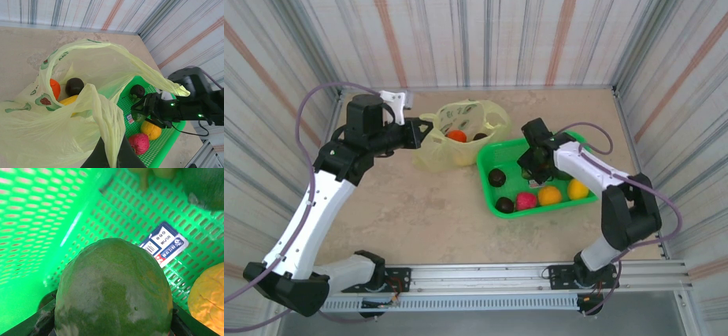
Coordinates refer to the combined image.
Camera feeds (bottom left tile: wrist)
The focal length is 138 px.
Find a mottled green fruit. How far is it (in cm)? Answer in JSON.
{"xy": [114, 290], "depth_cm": 5.7}
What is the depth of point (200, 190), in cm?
7.8
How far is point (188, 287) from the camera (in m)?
0.148
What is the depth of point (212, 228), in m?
0.125
